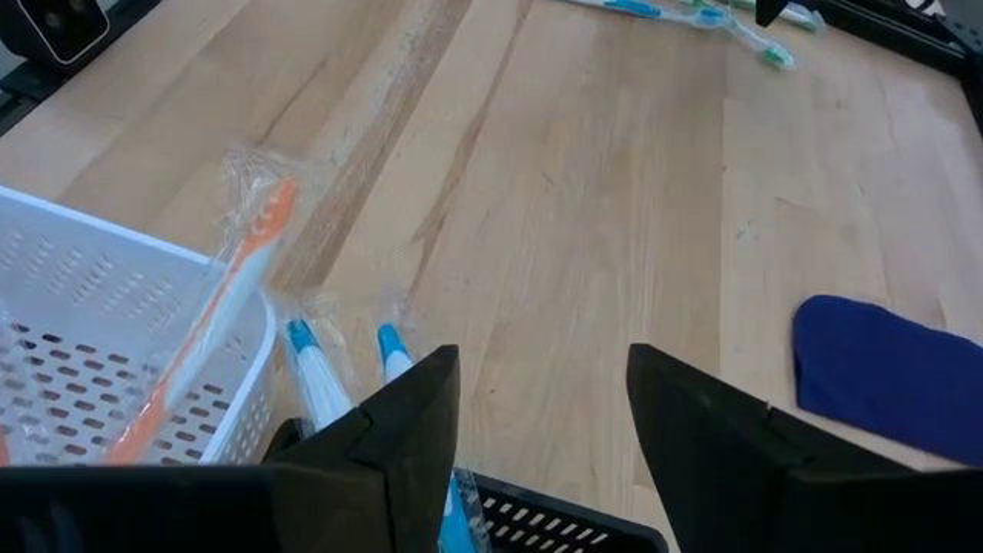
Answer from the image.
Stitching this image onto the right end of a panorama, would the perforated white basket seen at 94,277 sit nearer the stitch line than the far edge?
Yes.

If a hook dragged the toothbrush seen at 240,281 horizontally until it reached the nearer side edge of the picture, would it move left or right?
Left.

